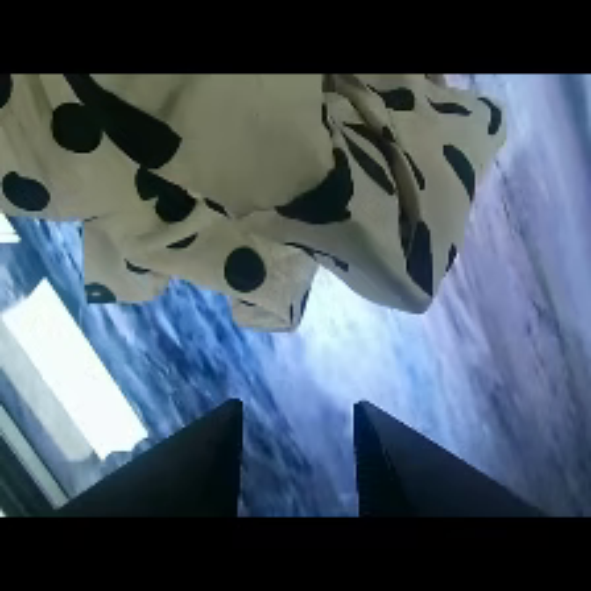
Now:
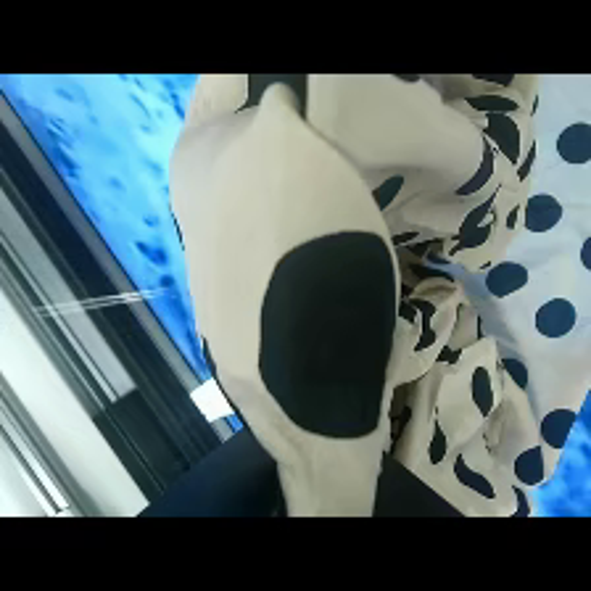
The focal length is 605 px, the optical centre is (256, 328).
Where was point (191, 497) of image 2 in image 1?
on the gripper
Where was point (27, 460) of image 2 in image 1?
out of view
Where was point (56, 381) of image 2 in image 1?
out of view
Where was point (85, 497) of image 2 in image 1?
out of view
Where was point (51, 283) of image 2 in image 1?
out of view
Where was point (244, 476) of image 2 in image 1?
on the gripper
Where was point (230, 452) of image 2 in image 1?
on the gripper
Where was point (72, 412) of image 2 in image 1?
out of view
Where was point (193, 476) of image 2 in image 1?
on the gripper
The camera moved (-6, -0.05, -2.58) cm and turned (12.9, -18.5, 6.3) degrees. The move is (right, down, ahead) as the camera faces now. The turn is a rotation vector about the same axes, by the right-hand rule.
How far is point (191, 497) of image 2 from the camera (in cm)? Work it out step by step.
Same point in image 1: it moves with the camera, so can't triangulate
Depth: about 10.5 cm
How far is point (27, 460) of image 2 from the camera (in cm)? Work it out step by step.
Same point in image 1: out of view, so can't triangulate
Depth: about 49.0 cm
